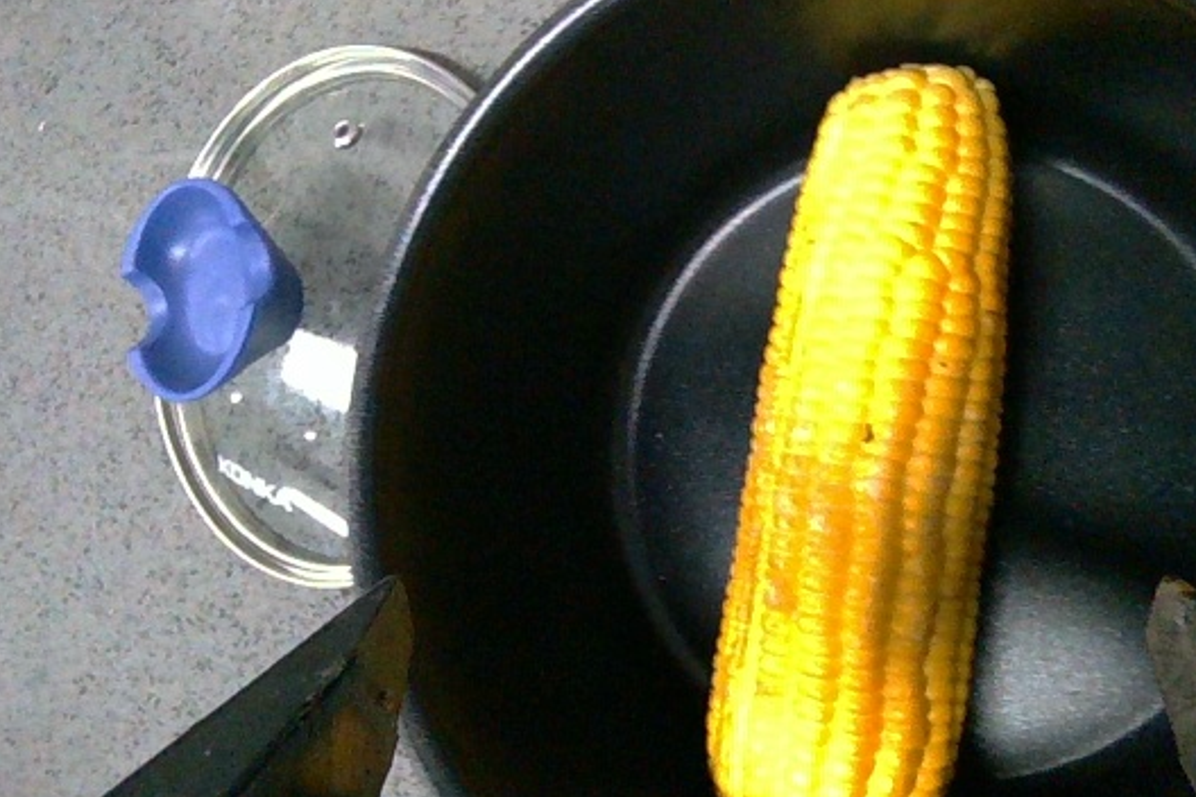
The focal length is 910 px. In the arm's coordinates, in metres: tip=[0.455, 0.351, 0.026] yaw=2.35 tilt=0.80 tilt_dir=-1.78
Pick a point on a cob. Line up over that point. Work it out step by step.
Cob: pixel (868, 456)
Going straight down, the gripper lands at: (927, 567)
Gap right in the image ≈ -0.009 m
Gap up in the image ≈ 0.020 m
Image right, in the arm's axes = (cos(yaw), sin(yaw)) = (cos(2.35), sin(2.35)) = (-0.703, 0.711)
Image up, in the arm's axes = (-sin(yaw), cos(yaw)) = (-0.711, -0.703)
Move = gap right * image right + gap up * image up = -0.009 * (-0.703, 0.711) + 0.020 * (-0.711, -0.703) = (-0.008, -0.020) m
New position = tip + move = (0.455, 0.351) + (-0.008, -0.020) = (0.447, 0.331) m
Distance to move = sqrt((-0.008)^2 + (-0.020)^2) = 0.022 m
Lined up before moving (within 0.02 m)? 0.022 >= 0.02, so no
